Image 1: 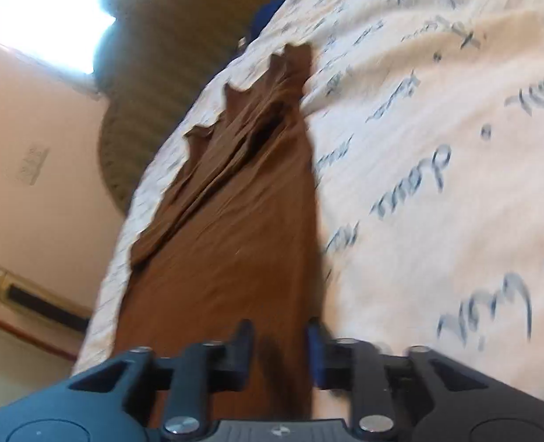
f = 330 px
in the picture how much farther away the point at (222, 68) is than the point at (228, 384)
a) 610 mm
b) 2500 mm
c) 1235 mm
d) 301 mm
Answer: c
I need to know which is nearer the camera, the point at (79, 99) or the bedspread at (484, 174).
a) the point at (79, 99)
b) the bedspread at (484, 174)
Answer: b
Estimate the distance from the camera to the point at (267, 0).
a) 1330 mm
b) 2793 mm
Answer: a
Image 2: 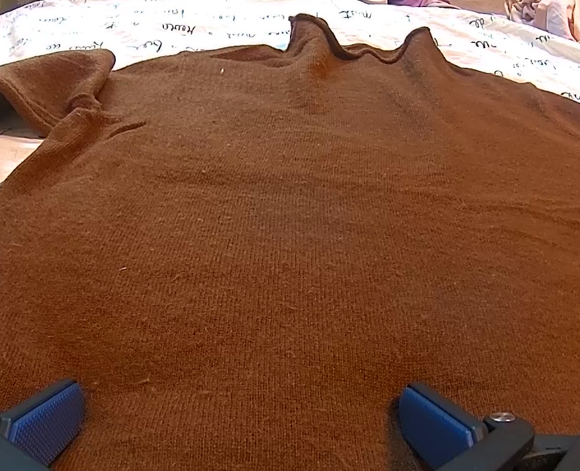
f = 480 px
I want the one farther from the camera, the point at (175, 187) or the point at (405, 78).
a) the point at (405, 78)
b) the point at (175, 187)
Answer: a
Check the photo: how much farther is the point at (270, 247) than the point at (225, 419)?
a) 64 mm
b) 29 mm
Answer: a
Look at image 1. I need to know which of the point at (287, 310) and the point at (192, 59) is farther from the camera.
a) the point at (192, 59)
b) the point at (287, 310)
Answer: a
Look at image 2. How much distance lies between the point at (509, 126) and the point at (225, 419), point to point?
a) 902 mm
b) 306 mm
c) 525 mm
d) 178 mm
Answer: b
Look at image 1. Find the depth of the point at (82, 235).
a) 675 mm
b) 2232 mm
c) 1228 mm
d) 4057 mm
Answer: c
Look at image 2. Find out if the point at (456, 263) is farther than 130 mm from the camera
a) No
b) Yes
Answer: b
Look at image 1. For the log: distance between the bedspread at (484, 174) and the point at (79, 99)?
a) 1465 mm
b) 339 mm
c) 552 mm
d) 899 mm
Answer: a
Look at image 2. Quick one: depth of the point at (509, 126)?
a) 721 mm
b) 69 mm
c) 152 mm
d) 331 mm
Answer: d
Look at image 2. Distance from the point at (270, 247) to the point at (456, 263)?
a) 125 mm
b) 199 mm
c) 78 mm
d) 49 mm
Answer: c
